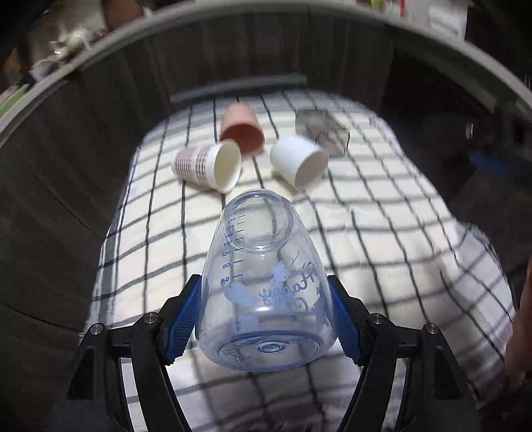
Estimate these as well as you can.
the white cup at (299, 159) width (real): 0.081 metres
